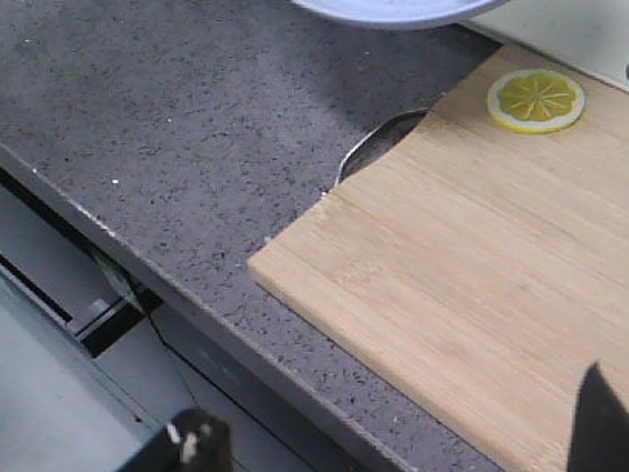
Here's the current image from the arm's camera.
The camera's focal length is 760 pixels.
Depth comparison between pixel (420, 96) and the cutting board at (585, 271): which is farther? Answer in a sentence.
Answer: Pixel (420, 96) sits farther back.
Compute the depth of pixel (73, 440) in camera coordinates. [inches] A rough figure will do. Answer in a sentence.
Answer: I'd estimate 53 in.
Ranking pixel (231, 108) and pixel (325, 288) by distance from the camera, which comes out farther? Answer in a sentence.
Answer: Pixel (231, 108) is deeper.
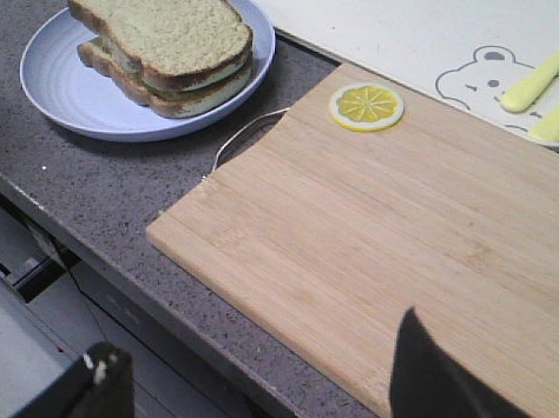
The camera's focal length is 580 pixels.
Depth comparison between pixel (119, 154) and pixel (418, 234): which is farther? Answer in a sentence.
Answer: Pixel (119, 154) sits farther back.
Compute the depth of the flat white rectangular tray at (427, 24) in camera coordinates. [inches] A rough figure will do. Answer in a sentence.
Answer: I'd estimate 22 in.
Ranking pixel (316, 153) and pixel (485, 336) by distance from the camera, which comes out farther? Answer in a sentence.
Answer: Pixel (316, 153) is deeper.
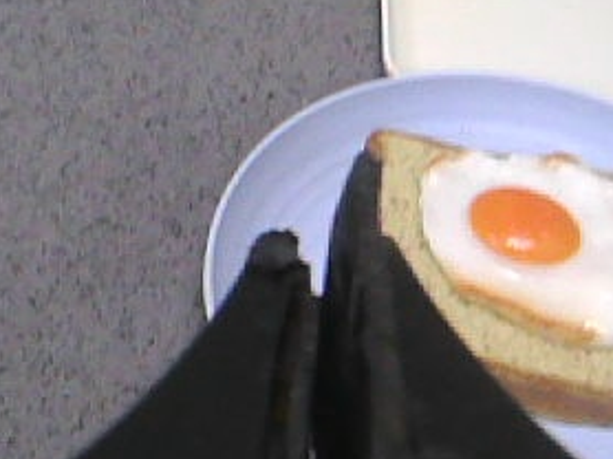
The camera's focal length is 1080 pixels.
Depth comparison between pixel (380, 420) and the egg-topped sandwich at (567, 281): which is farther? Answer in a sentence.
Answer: The egg-topped sandwich at (567, 281) sits farther back.
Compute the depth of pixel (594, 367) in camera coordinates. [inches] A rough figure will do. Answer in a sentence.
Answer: I'd estimate 14 in.
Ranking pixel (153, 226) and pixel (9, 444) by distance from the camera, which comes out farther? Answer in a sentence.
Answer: Pixel (153, 226) is deeper.
